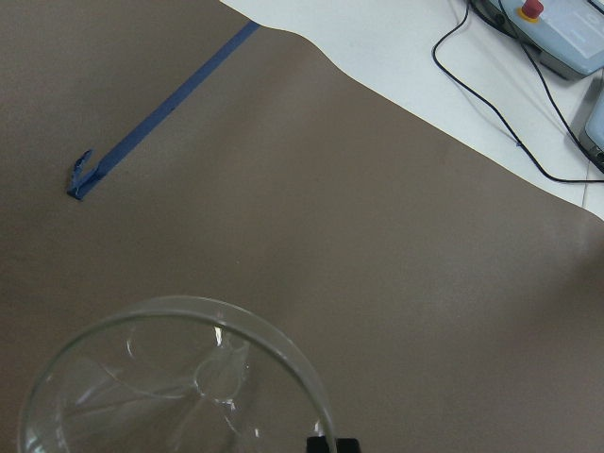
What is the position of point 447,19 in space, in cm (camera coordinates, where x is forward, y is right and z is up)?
(64.5, 21.4, 30.9)

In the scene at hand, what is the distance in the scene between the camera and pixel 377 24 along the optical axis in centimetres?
59.5

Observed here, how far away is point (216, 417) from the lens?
0.224m

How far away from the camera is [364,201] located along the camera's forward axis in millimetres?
323

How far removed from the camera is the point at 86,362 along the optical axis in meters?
0.214

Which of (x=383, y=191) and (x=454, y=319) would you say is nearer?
(x=454, y=319)

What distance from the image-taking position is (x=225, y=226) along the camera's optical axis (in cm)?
28.5

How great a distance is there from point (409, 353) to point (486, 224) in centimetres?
13.0

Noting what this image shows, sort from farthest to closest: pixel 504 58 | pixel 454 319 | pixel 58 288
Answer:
pixel 504 58 → pixel 454 319 → pixel 58 288

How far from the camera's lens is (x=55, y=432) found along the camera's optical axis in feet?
0.641

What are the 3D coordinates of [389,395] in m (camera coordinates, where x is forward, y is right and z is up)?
(0.261, 0.052, -0.099)

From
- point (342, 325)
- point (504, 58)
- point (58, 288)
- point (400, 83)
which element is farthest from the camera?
point (504, 58)

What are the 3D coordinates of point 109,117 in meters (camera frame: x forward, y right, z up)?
(0.301, -0.132, 0.077)

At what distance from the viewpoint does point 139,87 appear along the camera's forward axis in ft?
1.047

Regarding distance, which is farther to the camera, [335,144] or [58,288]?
[335,144]

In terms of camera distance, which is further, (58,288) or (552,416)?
(552,416)

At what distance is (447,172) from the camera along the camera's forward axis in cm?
35.8

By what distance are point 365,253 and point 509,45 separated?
0.525m

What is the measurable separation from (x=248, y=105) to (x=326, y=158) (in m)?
0.072

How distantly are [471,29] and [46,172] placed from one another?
2.011ft

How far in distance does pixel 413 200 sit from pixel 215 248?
0.511ft

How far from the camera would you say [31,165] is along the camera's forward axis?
0.885 ft

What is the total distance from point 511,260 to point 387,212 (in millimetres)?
103
